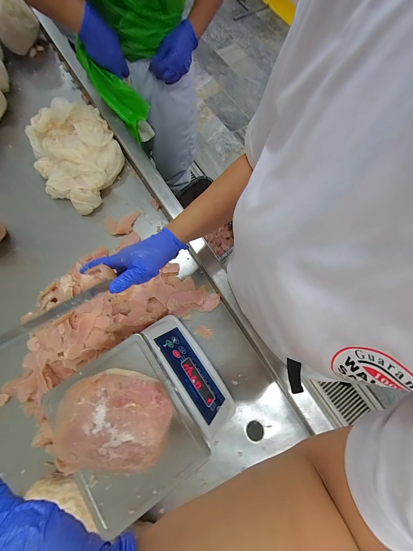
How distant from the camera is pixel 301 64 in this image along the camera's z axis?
7.09 inches

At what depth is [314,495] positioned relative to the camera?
209mm

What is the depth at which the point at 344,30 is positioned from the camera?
0.15 m

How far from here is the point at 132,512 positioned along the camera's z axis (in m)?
0.30

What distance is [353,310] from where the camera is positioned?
0.19m

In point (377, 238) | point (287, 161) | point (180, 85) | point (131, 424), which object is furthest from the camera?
point (180, 85)

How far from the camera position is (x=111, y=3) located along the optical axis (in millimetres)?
500

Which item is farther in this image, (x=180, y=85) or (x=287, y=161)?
(x=180, y=85)

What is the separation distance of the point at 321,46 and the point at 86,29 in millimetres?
607

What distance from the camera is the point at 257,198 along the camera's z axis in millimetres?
240

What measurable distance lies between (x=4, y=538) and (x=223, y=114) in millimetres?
2159

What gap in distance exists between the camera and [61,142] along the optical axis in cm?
57.7

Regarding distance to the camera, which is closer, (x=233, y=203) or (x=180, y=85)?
(x=233, y=203)

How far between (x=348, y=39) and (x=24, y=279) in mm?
700

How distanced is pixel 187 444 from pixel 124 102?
2.584ft

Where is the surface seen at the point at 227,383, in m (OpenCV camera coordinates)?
(0.045, 0.230, 0.473)

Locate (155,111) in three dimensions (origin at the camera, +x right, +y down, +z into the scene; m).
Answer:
(-0.162, -0.524, 0.711)

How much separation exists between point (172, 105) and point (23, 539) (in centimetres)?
92.6

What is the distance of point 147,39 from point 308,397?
2.984ft

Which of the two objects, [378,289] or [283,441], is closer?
[378,289]

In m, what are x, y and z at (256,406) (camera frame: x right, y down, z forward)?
(0.105, 0.273, 0.465)

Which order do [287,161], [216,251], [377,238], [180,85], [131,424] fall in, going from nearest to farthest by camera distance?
1. [377,238]
2. [287,161]
3. [131,424]
4. [180,85]
5. [216,251]

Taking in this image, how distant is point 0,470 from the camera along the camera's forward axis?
1.385 ft
